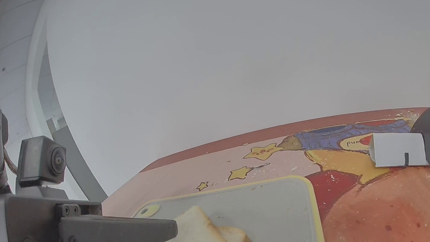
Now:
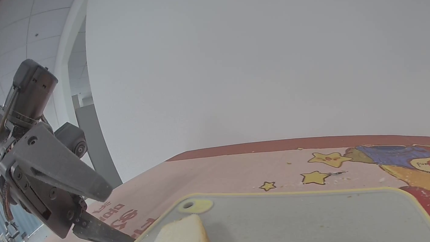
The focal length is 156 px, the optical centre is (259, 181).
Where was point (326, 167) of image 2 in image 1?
[254, 162]
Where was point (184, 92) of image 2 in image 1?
[146, 106]
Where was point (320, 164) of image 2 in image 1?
[251, 159]
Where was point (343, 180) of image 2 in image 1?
[261, 172]
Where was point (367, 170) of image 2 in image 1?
[289, 159]
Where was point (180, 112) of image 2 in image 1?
[146, 125]
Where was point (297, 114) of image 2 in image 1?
[245, 110]
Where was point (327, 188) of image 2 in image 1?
[244, 182]
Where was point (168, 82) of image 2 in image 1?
[131, 98]
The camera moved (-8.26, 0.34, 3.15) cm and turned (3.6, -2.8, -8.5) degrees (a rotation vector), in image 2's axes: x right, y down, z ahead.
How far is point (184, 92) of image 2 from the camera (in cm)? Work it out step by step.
In image 1: (146, 106)
Lens distortion: too large to triangulate
Depth by eye ≈ 43.3 cm
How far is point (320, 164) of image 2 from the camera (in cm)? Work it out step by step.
In image 1: (251, 159)
Lens distortion: small
Corrected for the turn = (251, 159) rotated by (-3.6, 2.8, 8.5) degrees = (261, 169)
Shift in x = 261 - 320 = -59 px
Pixels from centre = 261 - 259 = 2 px
Depth = (focal length · move right - pixels from centre · move ahead) / shift = (156 · (-8.26) - 2 · 3.15) / (-59) = (-1288.56 - 6.3) / (-59) = -1294.86 / (-59) = 21.9 cm
